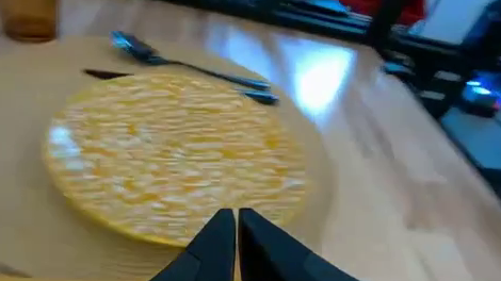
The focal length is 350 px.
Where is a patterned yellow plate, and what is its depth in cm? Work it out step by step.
Location: (167, 150)
Endpoints: (44, 160), (303, 160)
Size in the image = 303 − 44 = 259 px
Physical size ≈ 22.5 cm
Depth = focal length × physical size / size in the image = 350 × 22.5 / 259 = 30.4 cm
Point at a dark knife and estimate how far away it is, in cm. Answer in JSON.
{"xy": [260, 97], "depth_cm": 40.8}
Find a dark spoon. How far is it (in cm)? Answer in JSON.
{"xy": [125, 40], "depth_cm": 42.3}
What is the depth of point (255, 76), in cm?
45.1
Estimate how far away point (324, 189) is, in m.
0.310
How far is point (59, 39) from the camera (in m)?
0.426
